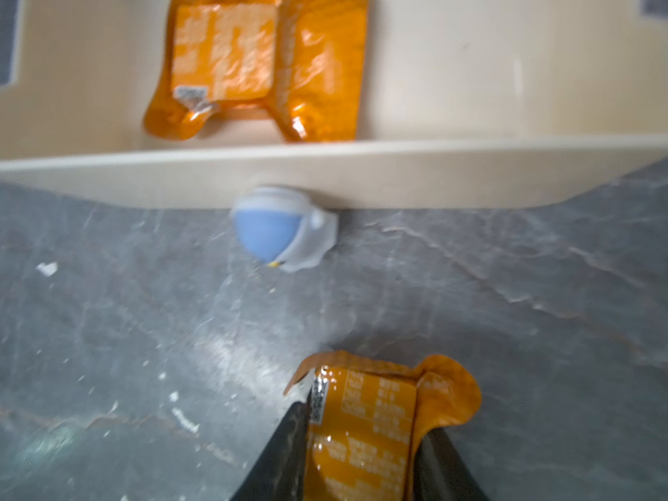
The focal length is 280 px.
**Question:** The orange cookie packet seen at (259,58): how do the jaws need to move on all three axes to get there? In cm, please. Round it. Leave out the unit. Positive means right and up and forward.
**Answer:** -4, 10, 5

